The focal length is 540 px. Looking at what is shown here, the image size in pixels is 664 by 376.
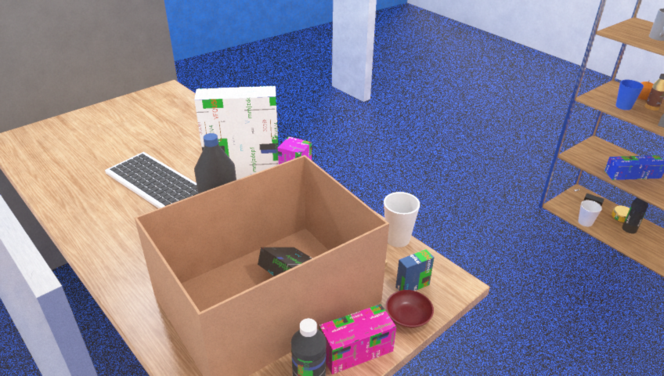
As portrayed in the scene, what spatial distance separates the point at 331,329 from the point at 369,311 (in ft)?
0.284

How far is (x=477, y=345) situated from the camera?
72.07 inches

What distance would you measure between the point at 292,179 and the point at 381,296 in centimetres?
33.5

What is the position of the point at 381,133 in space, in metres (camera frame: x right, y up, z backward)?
(0.272, 0.298, -2.967)

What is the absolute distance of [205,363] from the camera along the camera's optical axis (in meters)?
0.963

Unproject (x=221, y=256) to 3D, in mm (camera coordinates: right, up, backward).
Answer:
(-255, -158, -1248)

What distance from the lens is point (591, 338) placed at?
1864 mm

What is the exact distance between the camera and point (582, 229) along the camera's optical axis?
2.324 meters

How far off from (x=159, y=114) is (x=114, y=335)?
0.768m

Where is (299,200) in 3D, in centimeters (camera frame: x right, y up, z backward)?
(-7.9, -2.9, -131.1)

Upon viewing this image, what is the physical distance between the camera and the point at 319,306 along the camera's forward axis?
3.461 feet

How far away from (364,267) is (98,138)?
108.0cm

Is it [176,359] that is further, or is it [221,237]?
[221,237]

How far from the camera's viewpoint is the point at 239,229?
4.070 ft

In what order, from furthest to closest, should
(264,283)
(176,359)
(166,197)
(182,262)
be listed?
(166,197)
(182,262)
(176,359)
(264,283)

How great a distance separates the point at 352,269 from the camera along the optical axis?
106.1 centimetres

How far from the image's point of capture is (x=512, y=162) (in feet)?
9.023

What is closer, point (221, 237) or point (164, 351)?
point (164, 351)

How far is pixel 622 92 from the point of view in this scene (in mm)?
2036

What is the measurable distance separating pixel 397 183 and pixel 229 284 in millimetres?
1495

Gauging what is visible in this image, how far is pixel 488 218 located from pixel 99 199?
1612 mm

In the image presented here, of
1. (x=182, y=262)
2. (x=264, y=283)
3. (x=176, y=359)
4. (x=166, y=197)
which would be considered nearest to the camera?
(x=264, y=283)
